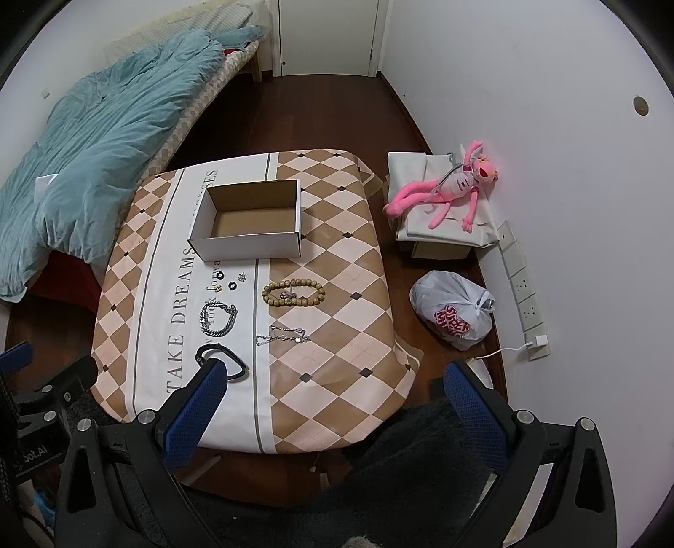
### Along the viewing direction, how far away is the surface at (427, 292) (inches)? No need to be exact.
32 in from the camera.

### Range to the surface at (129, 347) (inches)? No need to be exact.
Close to 13 in.

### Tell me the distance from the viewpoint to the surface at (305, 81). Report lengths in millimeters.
Its depth is about 1672 mm.

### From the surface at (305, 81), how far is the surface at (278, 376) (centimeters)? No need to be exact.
It's about 228 cm.

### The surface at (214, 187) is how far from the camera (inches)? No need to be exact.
Looks like 16 in.

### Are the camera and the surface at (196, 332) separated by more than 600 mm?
No.

